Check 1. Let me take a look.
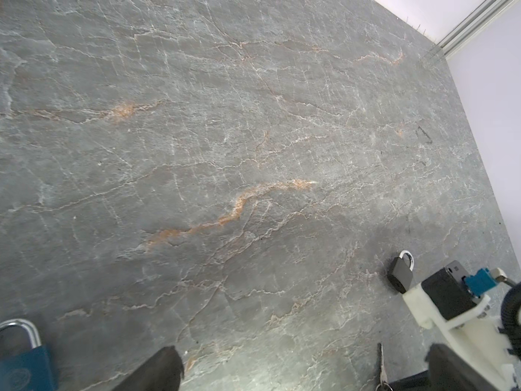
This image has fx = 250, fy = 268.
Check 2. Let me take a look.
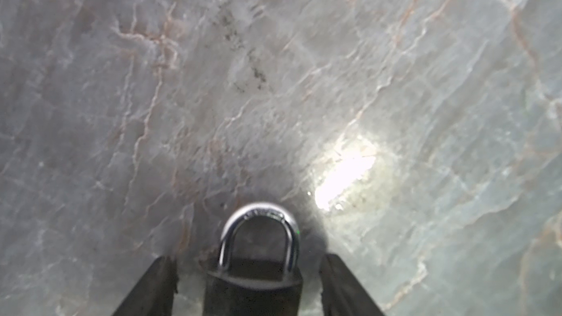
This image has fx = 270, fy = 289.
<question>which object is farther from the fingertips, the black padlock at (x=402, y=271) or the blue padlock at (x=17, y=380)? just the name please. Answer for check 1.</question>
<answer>The black padlock.</answer>
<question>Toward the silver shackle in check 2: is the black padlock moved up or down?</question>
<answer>Up.</answer>
